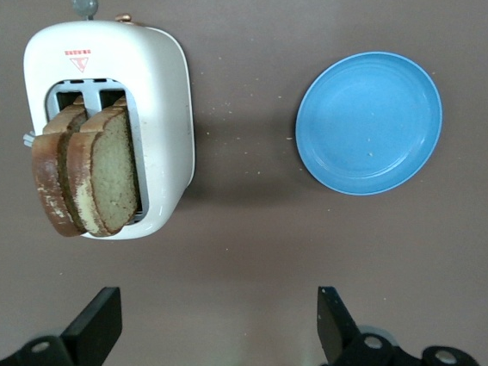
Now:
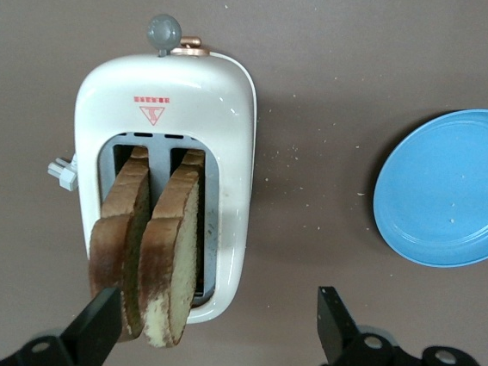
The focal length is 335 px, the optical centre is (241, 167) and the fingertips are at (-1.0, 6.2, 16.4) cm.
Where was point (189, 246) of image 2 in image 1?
[121, 165]
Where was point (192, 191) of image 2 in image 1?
[115, 119]
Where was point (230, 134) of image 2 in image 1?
[141, 75]
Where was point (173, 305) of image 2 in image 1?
[98, 194]
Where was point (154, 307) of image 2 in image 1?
[81, 191]
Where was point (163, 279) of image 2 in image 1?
[85, 168]
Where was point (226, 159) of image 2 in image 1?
[141, 94]
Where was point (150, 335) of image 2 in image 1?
[84, 218]
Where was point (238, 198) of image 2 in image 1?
[156, 125]
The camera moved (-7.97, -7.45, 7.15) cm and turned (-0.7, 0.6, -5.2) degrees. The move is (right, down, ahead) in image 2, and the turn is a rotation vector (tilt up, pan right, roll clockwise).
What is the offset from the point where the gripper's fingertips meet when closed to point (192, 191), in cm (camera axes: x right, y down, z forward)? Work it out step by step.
Match in image 1: (115, 119)
Lens distortion: small
Corrected for the turn = (115, 119) rotated by (0.7, -0.6, 5.2) degrees = (116, 103)
Shift in y = 103 - 191 = -88 px
Pixels from centre = 103 - 167 = -64 px
Depth = (focal length × move down - pixels from centre × move ahead) / shift = (335 × (-7.45) - (-64) × 7.15) / (-88) = (-2495.75 - (-457.6)) / (-88) = -2038.15 / (-88) = 23.2 cm
Right of the camera = (x - centre x) × depth / focal length = (192 - 241) × 23.2 / 335 = -3.4 cm
Down from the camera = (y - centre y) × depth / focal length = (191 - 167) × 23.2 / 335 = 1.7 cm
From the fingertips = (right, down, depth) - fingertips = (-3.4, 1.7, 23.2) - (-1.0, 6.2, 16.4) = (-2.4, -4.5, 6.8) cm
Between the fingers? no
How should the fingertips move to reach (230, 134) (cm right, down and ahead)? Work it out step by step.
Match in image 1: (141, 75)
Lens distortion: small
Corrected for the turn = (141, 75) rotated by (0.7, -0.6, 5.2) degrees = (146, 61)
Shift in x = 146 - 230 = -84 px
Pixels from centre = 146 - 241 = -95 px
Depth = (focal length × move right - pixels from centre × move ahead) / shift = (335 × (-7.97) - (-95) × 7.15) / (-84) = (-2669.95 - (-679.25)) / (-84) = -1990.7 / (-84) = 23.7 cm
Right of the camera = (x - centre x) × depth / focal length = (230 - 241) × 23.7 / 335 = -0.8 cm
Down from the camera = (y - centre y) × depth / focal length = (134 - 167) × 23.7 / 335 = -2.3 cm
From the fingertips = (right, down, depth) - fingertips = (-0.8, -2.3, 23.7) - (-1.0, 6.2, 16.4) = (0.2, -8.5, 7.3) cm
Between the fingers? no
